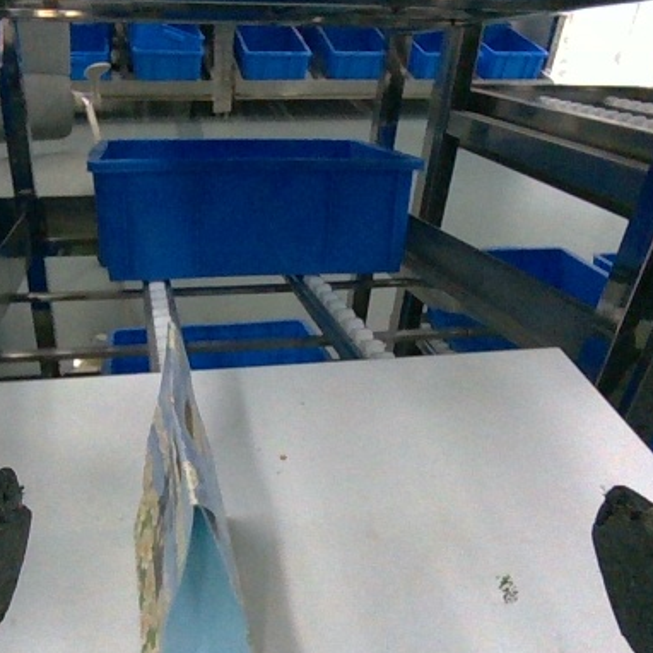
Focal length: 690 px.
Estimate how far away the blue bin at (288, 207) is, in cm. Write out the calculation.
True span ≈ 44.1 cm
Endpoints: (98, 210), (408, 206)
Span in the image = √((408 − 98)² + (210 − 206)²) = 310 px
Distance from the camera = focal length × true span ÷ span in the image = 690 × 44.1 ÷ 310 = 98.2 cm
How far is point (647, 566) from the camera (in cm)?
9.0
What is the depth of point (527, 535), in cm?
44.5
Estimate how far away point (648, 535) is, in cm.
9.0
